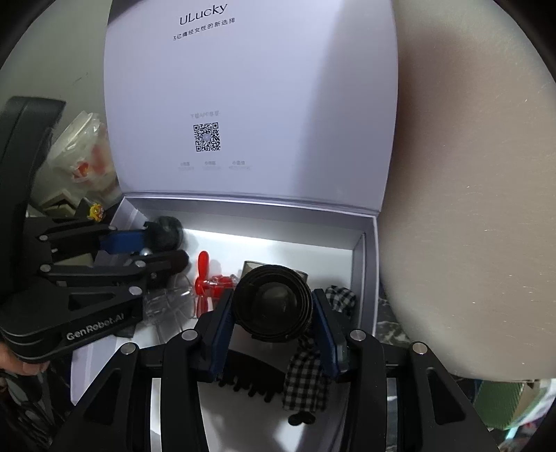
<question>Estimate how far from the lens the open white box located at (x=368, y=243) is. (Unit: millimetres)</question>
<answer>It's roughly 131 mm from the lens.</answer>
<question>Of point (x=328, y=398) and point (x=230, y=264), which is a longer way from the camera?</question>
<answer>Point (x=230, y=264) lies farther out.</answer>
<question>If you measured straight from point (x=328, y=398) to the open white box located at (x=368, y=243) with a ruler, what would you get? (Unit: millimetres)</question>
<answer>Roughly 104 mm in a straight line.</answer>
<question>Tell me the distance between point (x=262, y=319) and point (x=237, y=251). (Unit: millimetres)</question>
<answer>approx 85 mm</answer>
